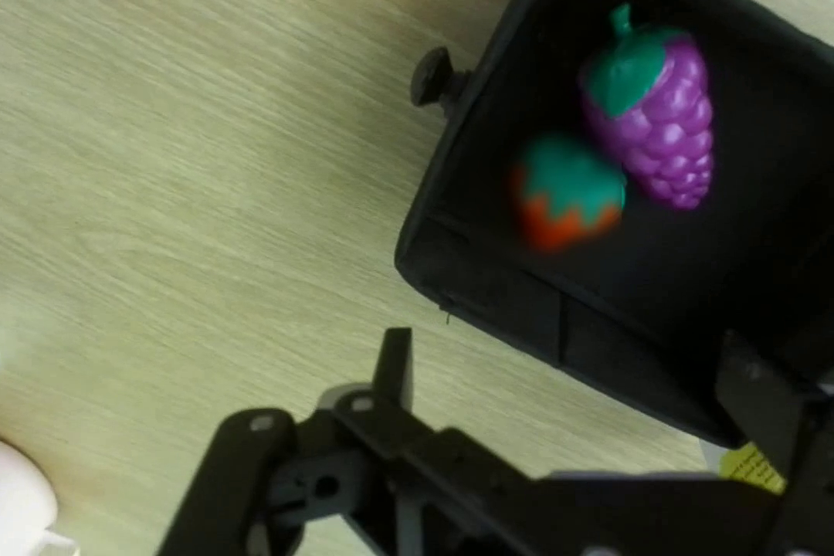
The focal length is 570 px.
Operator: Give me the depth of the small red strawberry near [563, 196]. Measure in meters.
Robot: Approximately 0.211 m
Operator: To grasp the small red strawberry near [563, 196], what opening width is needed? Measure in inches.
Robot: Approximately 1.5 in
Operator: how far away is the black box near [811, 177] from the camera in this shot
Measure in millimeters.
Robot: Approximately 235 mm
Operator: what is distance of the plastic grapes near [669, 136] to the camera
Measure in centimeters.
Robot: Approximately 19.1 cm
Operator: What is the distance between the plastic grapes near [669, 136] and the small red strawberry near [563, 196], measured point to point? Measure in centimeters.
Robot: Approximately 4.2 cm
